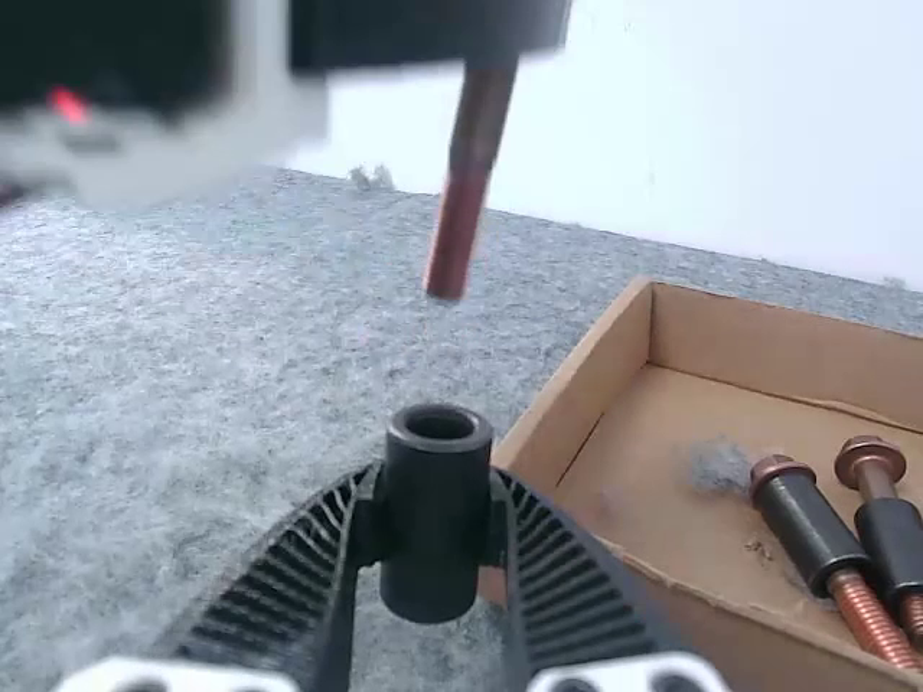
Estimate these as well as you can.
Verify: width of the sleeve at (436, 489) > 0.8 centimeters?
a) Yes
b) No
a) Yes
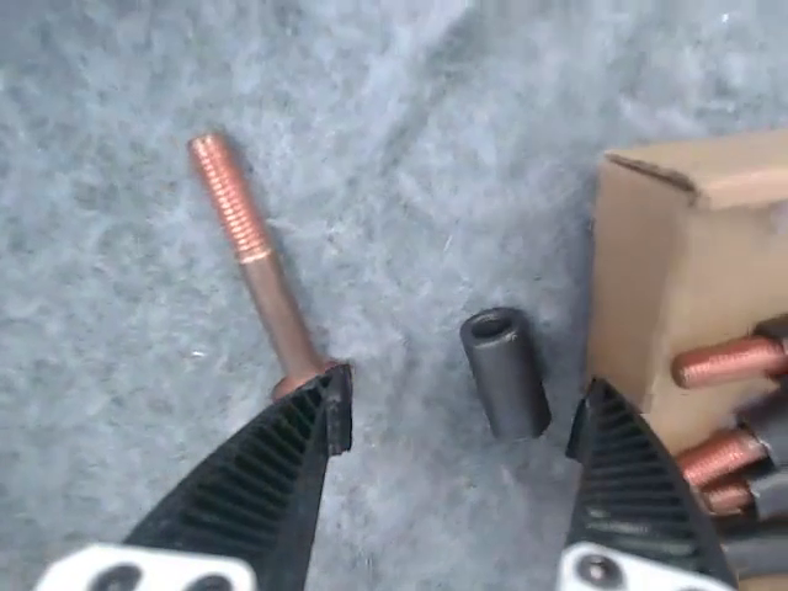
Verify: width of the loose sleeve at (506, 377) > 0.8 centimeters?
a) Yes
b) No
a) Yes
